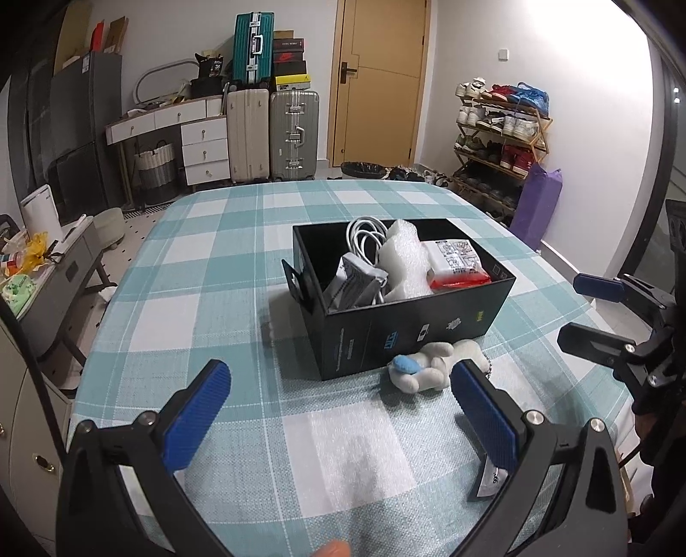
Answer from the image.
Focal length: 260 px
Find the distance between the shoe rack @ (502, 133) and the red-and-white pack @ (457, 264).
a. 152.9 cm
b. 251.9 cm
a
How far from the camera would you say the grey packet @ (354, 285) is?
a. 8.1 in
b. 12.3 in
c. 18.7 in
a
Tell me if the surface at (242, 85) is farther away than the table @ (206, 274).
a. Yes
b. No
a
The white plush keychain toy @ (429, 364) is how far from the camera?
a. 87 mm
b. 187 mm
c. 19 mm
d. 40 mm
b
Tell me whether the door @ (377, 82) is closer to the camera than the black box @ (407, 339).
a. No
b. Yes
a
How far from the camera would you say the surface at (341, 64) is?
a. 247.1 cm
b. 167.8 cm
b
